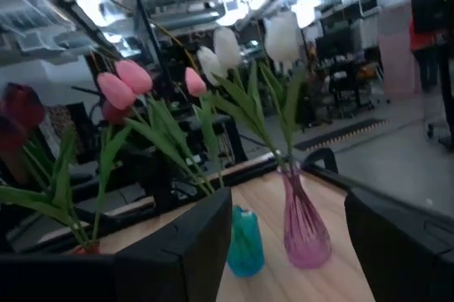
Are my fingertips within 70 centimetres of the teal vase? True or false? True
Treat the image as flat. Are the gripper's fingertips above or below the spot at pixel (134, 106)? Below
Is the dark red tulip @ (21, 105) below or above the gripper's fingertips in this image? Above
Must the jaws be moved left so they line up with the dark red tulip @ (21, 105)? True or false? True
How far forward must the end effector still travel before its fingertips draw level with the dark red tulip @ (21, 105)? 16.7 centimetres
